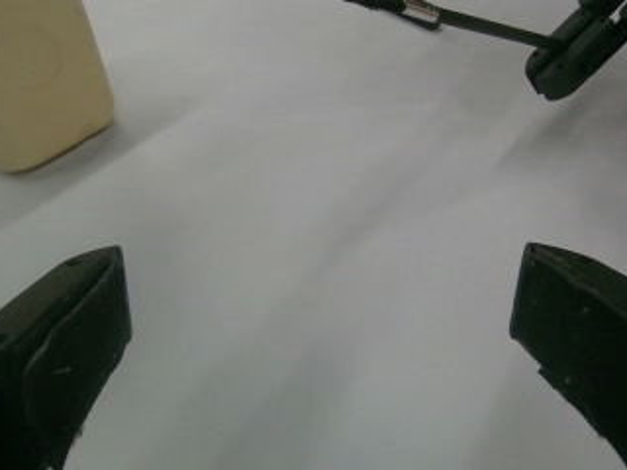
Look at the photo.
- distance from camera to pixel (55, 245): 20.4 cm.
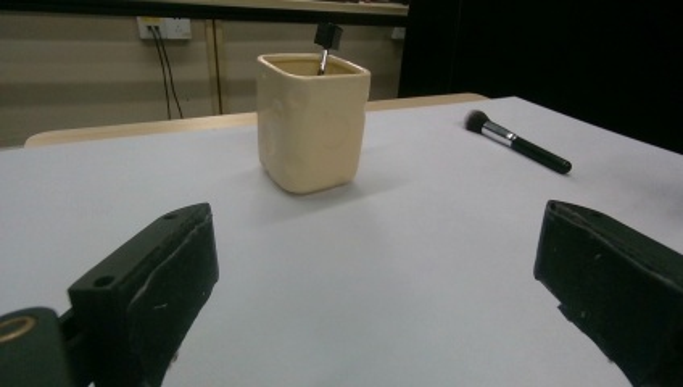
- distance from camera to pixel (553, 184): 39.6 cm.
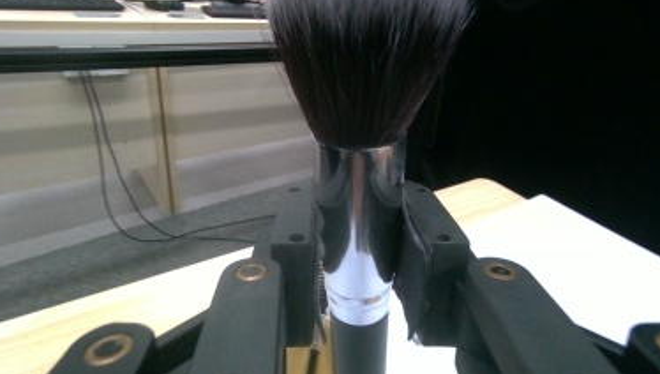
- distance from camera to the makeup brush located at (366, 134): 7.8 cm.
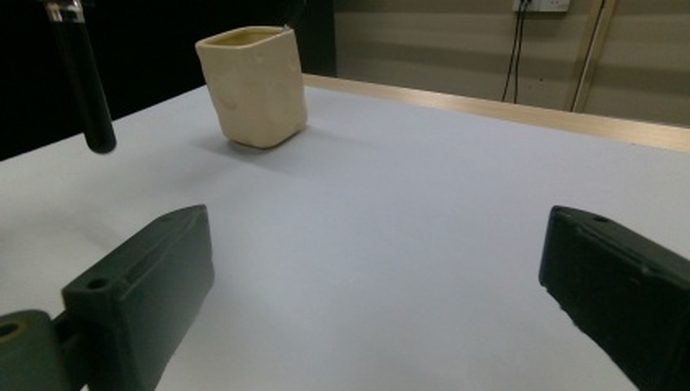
- distance from camera to pixel (516, 245): 23.7 cm.
